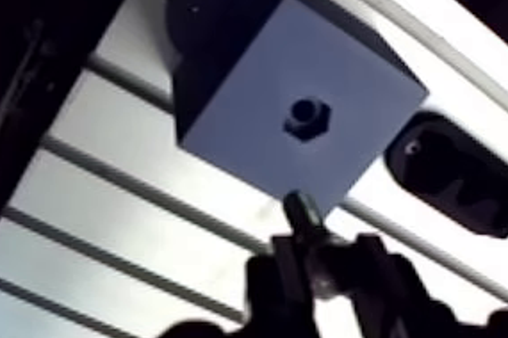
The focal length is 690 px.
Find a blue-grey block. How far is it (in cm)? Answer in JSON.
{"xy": [286, 63], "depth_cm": 25.4}
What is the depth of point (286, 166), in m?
0.278
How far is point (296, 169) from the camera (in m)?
0.280
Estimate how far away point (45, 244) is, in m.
0.377
